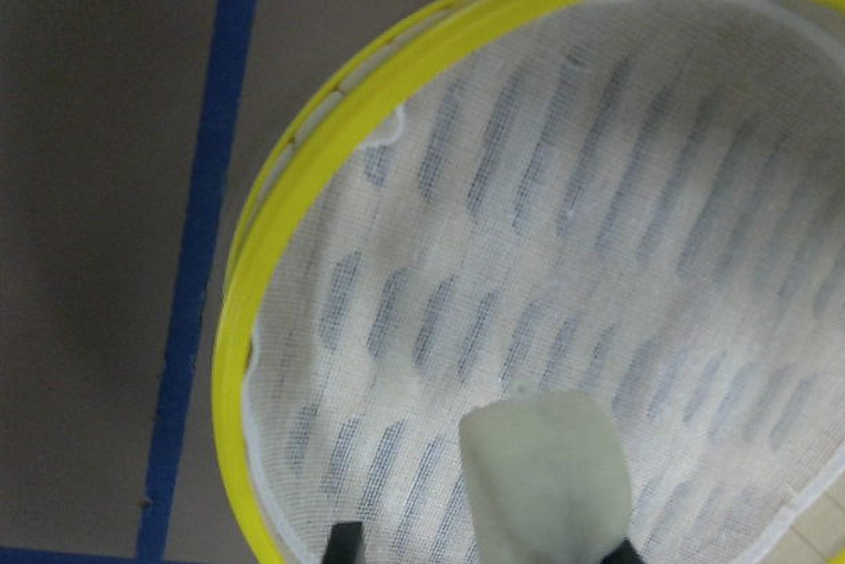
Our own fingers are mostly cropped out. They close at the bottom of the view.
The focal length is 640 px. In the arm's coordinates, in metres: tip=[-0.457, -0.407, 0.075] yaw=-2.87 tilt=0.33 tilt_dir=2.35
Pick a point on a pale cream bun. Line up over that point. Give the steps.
Pale cream bun: pixel (546, 496)
Where the gripper would land: (473, 556)
Offset right in the image: about 0.013 m
Offset up in the image: about 0.024 m
Image right, in the arm's axes = (cos(yaw), sin(yaw)) = (cos(-2.87), sin(-2.87)) = (-0.963, -0.268)
Image up, in the arm's axes = (-sin(yaw), cos(yaw)) = (0.268, -0.963)
Move = offset right * image right + offset up * image up = 0.013 * (-0.963, -0.268) + 0.024 * (0.268, -0.963) = (-0.006, -0.027) m
New position = tip + move = (-0.457, -0.407) + (-0.006, -0.027) = (-0.463, -0.434) m
Length of the move = sqrt((-0.006)^2 + (-0.027)^2) = 0.028 m
Lined up already (within 0.02 m)? 0.028 >= 0.02, so no
